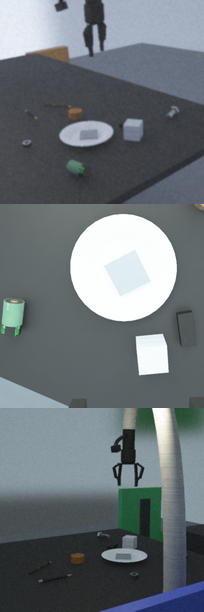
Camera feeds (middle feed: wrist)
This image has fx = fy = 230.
> Estimate depth: the cube at column 152, row 354.
A. 103 centimetres
B. 64 centimetres
C. 39 centimetres
C
> Judging from the image, how far is the plate at column 112, row 246 from the tile at column 127, row 273?
A. 10 centimetres
B. 20 centimetres
C. 5 centimetres
D. 40 centimetres
C
> What's the camera's distance to the battery at column 12, row 317?
A. 139 centimetres
B. 253 centimetres
C. 77 centimetres
D. 42 centimetres
D
